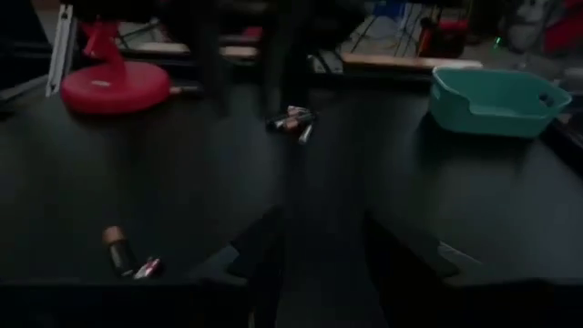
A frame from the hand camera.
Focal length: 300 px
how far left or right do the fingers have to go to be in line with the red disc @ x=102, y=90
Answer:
0.272 m left.
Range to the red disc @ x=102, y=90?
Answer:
0.400 m.
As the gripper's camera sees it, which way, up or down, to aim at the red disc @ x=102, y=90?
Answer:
Up.
